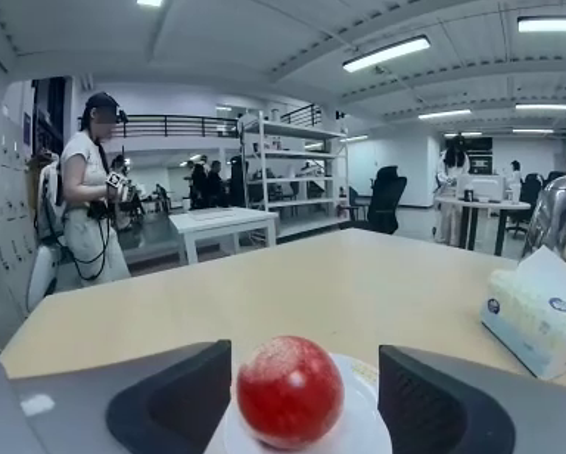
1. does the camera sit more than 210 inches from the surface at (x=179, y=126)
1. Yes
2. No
1. Yes
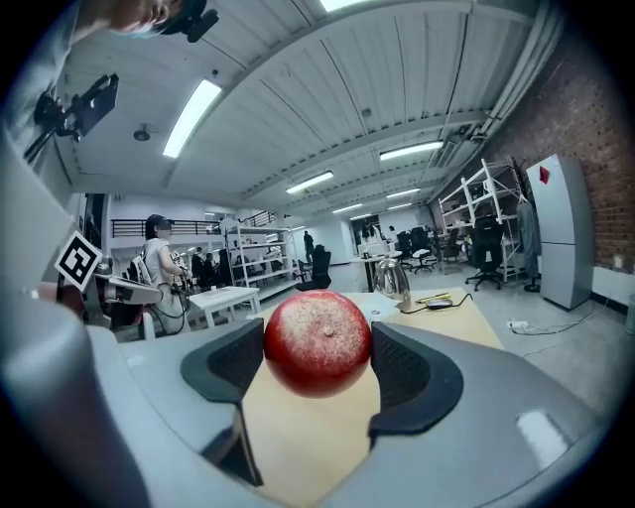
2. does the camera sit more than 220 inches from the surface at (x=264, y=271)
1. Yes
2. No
2. No
